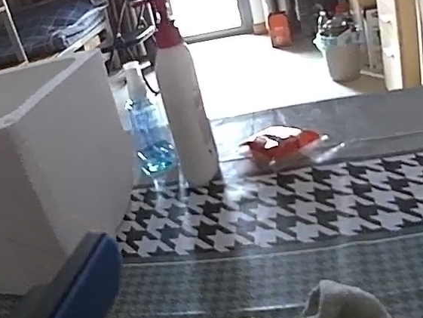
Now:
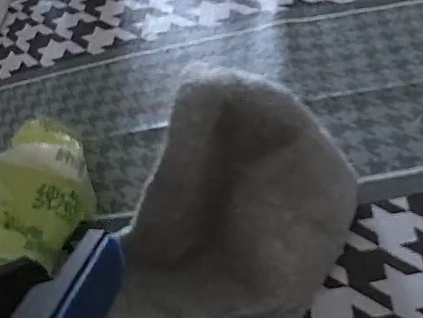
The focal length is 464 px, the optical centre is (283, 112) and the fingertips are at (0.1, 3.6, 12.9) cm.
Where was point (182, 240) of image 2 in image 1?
out of view
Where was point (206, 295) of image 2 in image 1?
out of view
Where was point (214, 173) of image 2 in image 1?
out of view
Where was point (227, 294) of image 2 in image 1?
out of view
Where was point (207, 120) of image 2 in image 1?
[335, 311]
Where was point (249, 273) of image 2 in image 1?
out of view
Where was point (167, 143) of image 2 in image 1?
out of view
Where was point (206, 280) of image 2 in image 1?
out of view
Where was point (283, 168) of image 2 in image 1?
out of view
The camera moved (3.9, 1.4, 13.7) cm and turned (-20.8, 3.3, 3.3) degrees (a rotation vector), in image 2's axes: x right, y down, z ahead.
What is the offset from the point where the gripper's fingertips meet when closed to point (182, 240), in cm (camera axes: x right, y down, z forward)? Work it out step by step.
In image 1: out of view, so can't triangulate
Depth ≈ 13.1 cm
Right of the camera ≈ -3.0 cm
Down from the camera ≈ 3.8 cm
Offset = (right, down, depth) - fingertips = (-3.0, 3.8, 13.1) - (0.1, 3.6, 12.9) = (-3.1, 0.2, 0.2) cm
Between the fingers? maybe
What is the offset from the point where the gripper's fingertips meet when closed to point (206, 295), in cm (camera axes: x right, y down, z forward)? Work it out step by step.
In image 1: out of view, so can't triangulate
Depth ≈ 13.0 cm
Right of the camera ≈ -2.3 cm
Down from the camera ≈ 5.5 cm
Offset = (right, down, depth) - fingertips = (-2.3, 5.5, 13.0) - (0.1, 3.6, 12.9) = (-2.4, 1.9, 0.1) cm
Between the fingers? no
